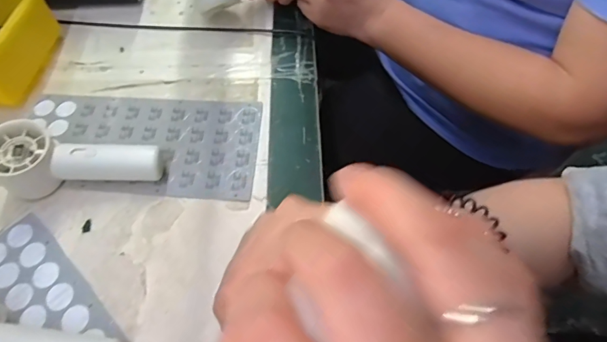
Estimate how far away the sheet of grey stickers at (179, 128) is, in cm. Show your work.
Edge pixels: (31, 116), (261, 125)
Physical size ≈ 23.1 cm
Size in the image = sqrt((261 - 31)^2 + (125 - 116)^2) = 230 px
Focal length ≈ 420 px
Depth = focal length * physical size / size in the image = 420 * 23.1 / 230 = 42.2 cm
